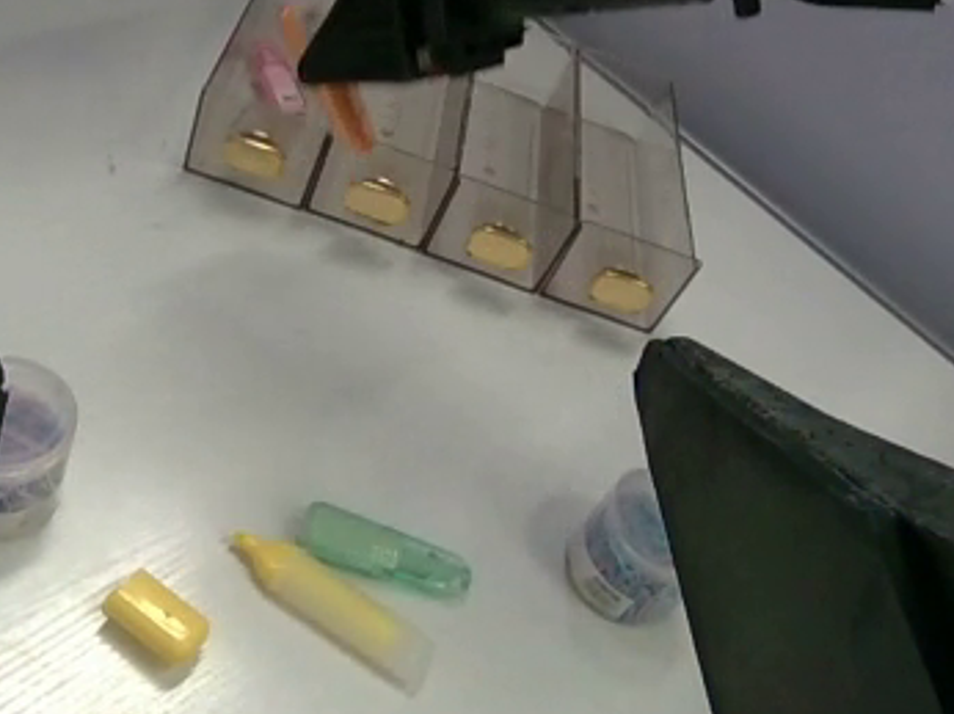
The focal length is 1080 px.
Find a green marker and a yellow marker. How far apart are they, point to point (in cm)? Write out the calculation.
Green marker: at (346, 541), depth ~ 49.7 cm
Yellow marker: at (285, 572), depth ~ 47.4 cm
Difference across the image ~ 2.7 cm
Depth difference = 49.7 - 47.4 = 2.3 cm
Total distance = sqrt(difference across the image**2 + depth difference**2) = sqrt(2.7**2 + 2.3**2) = 3.5 cm
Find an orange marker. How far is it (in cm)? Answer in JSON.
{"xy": [346, 114], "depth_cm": 55.3}
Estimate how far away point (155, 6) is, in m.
0.779
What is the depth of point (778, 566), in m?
0.102
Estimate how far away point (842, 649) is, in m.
0.089
